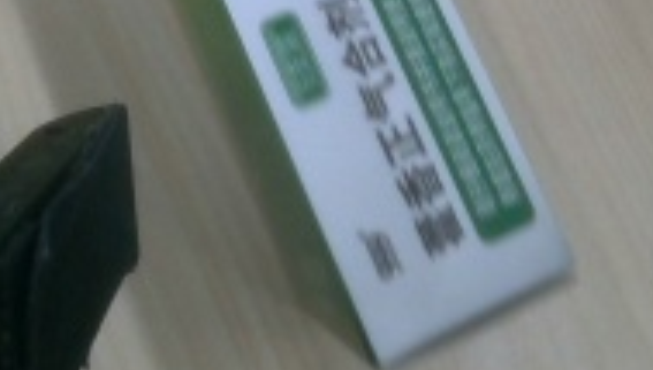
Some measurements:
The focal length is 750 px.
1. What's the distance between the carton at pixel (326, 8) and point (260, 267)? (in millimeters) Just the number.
99
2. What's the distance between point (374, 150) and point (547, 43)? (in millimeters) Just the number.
123
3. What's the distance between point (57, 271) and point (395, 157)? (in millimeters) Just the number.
38
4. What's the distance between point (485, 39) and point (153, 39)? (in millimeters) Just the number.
83
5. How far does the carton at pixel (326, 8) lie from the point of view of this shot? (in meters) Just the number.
0.087
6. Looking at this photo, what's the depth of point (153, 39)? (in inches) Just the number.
7.0
